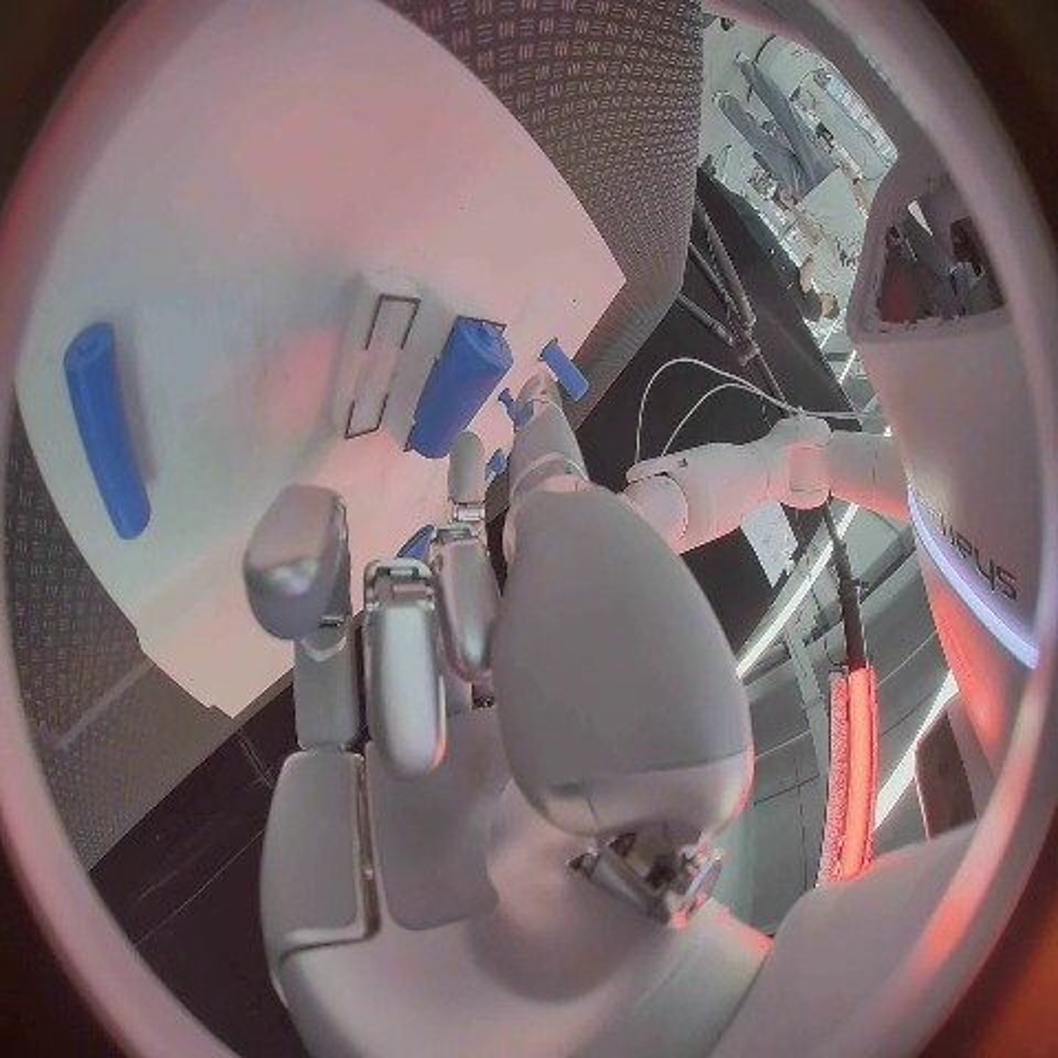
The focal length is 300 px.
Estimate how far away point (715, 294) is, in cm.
56.0
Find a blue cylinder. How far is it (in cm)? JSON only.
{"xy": [474, 358], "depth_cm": 11.5}
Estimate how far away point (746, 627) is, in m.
0.972
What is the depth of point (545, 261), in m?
0.148
